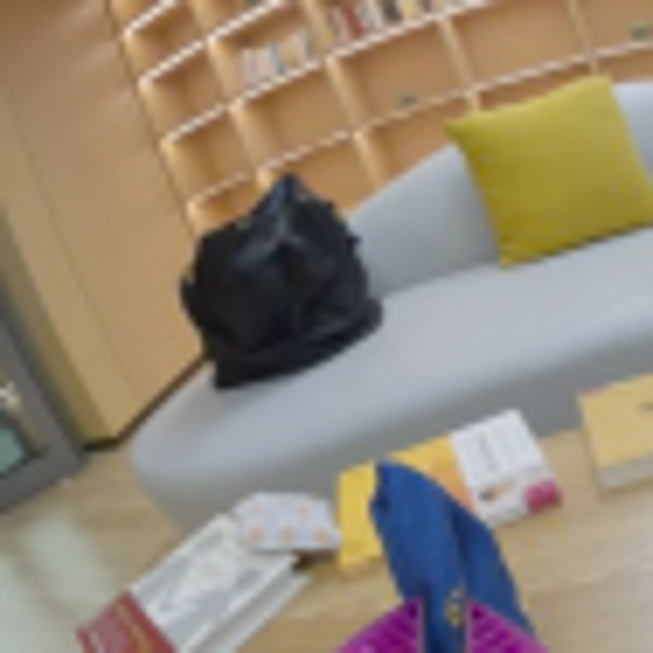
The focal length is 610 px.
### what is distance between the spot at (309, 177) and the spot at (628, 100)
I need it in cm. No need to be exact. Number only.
196

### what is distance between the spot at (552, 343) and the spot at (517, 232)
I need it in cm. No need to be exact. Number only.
48

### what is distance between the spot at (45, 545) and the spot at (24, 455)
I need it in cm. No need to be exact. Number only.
76

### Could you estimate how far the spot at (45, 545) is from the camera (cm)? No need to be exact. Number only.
195

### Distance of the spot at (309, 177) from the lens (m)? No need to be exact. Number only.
3.05

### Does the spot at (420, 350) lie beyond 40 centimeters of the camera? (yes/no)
Yes.

